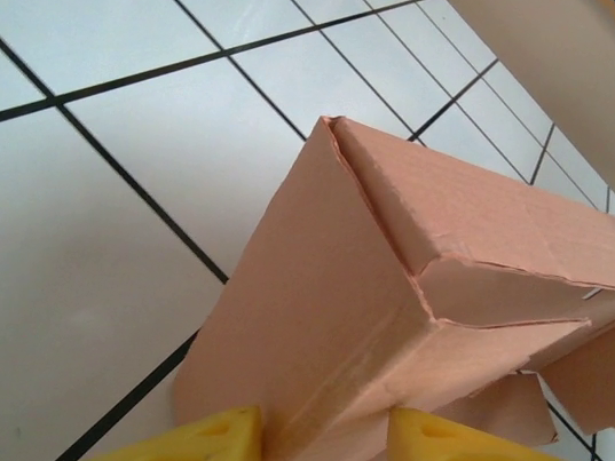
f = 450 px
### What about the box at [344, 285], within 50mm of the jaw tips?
Yes.

